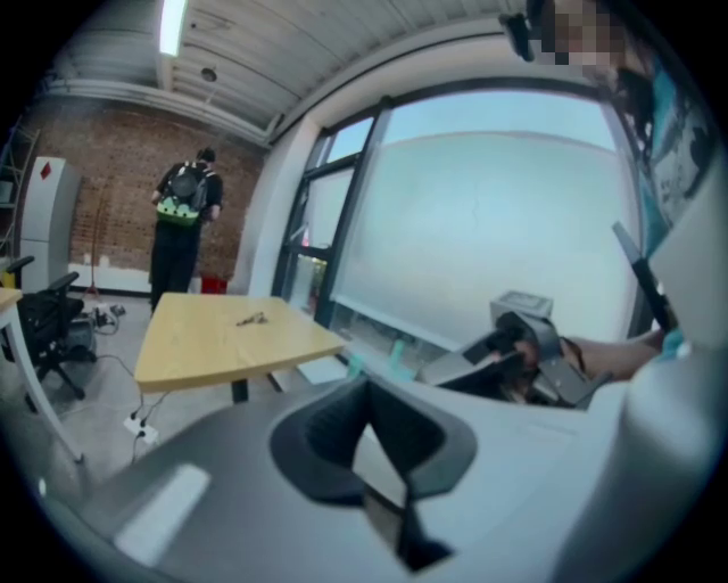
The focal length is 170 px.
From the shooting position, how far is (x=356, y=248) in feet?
3.875

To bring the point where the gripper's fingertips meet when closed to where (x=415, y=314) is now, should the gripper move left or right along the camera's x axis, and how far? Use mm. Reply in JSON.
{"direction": "right", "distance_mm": 265}

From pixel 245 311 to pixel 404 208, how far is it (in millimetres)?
997

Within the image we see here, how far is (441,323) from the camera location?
808 millimetres

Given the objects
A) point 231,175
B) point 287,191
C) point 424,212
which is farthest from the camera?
point 231,175

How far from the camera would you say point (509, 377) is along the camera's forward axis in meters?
0.128

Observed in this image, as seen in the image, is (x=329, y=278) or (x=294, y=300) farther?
(x=294, y=300)

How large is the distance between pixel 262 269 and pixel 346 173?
1.262 meters

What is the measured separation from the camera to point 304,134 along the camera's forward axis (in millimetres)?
1451

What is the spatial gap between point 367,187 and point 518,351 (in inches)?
52.15

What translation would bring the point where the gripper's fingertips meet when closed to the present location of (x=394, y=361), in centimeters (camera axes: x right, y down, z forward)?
(19.2, 43.3, 100.9)

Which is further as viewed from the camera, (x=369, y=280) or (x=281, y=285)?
(x=281, y=285)

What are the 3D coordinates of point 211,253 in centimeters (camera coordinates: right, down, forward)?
(-220.4, -53.7, 194.1)

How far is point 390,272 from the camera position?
3.294 ft

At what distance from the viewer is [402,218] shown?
3.192 ft

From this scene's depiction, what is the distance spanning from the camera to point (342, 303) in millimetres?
1229

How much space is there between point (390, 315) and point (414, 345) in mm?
261

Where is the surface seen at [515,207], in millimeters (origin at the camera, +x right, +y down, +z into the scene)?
(701, -386, 598)

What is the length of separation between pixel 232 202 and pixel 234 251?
2.394ft

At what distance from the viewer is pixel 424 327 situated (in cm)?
86.1

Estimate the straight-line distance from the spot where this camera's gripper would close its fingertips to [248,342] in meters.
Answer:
0.480

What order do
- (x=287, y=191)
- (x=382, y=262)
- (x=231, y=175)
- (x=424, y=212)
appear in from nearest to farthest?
1. (x=424, y=212)
2. (x=382, y=262)
3. (x=287, y=191)
4. (x=231, y=175)

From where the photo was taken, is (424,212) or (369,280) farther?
(369,280)

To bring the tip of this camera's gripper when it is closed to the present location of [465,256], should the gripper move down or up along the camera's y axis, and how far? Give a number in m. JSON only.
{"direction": "up", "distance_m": 0.217}

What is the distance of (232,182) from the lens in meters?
1.861

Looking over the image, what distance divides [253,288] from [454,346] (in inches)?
72.84

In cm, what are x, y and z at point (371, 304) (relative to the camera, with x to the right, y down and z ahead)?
(4.0, 8.8, 107.7)
